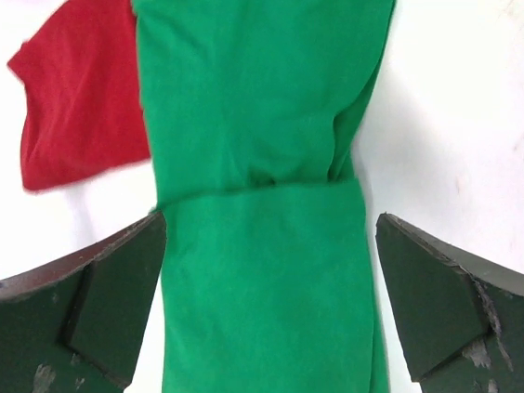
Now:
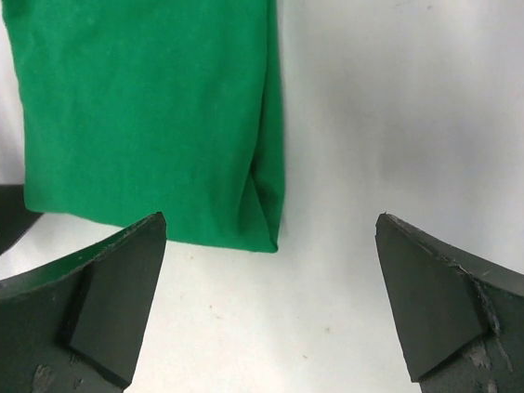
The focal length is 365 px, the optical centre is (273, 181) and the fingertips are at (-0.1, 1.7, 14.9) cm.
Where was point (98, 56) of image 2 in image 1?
[236, 296]
